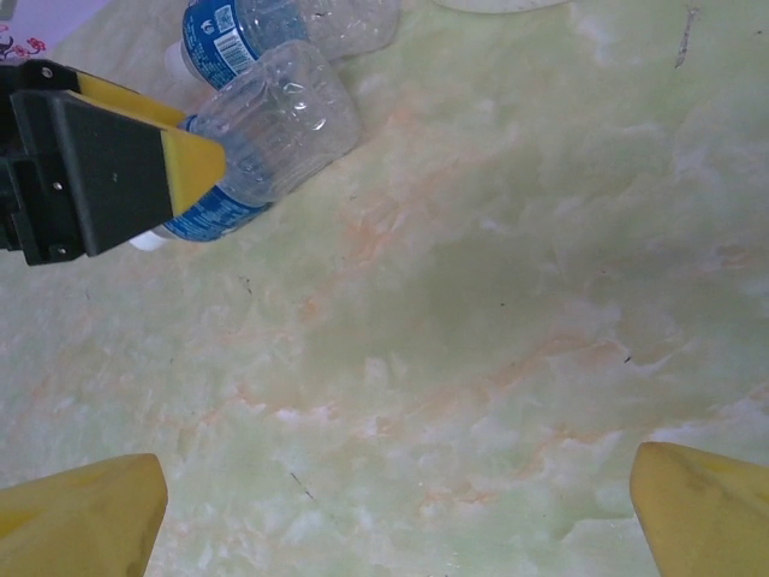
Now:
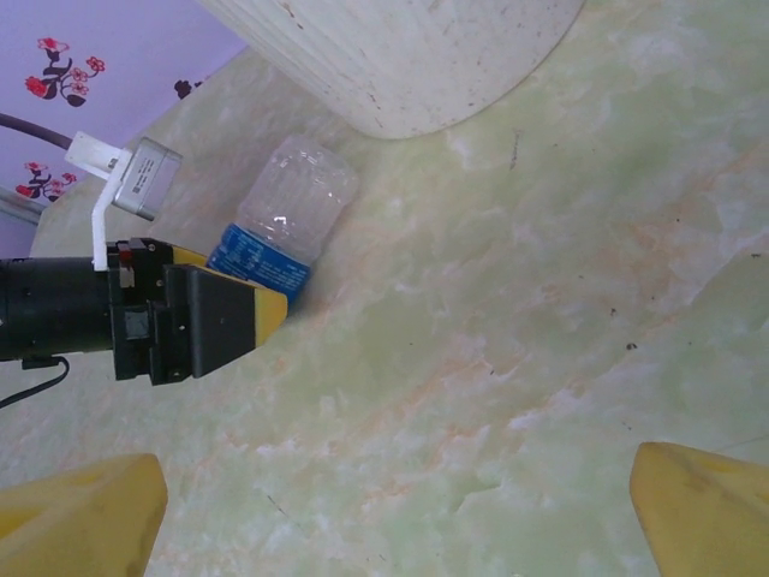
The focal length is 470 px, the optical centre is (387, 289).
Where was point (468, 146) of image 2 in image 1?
[604, 29]
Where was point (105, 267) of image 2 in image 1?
moved
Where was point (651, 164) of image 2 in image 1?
out of view
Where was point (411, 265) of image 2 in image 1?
[506, 194]
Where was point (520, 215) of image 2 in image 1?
[688, 138]
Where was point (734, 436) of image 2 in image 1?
out of view
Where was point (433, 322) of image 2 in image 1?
[537, 279]
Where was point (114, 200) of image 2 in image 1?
moved
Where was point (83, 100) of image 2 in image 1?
out of view
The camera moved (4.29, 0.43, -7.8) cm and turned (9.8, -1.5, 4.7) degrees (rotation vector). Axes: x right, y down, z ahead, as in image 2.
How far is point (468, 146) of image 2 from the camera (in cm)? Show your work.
Match in image 1: (604, 29)
Lens distortion: small
Without the rotation = (604, 29) rotated by (-9.8, 1.5, -4.7) degrees = (584, 108)
Parallax in x = 584 - 468 = 116 px
Pixels from centre = 584 - 387 = 197 px
Depth = (focal length * move right - pixels from centre * move ahead) / parallax = (470 * 4.29 - 197 * (-7.8)) / 116 = (2016.3 - (-1536.6)) / 116 = 3552.9 / 116 = 30.6 cm
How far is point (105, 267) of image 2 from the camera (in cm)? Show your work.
Match in image 1: it moved, so can't triangulate
Estimated depth ~ 24.6 cm
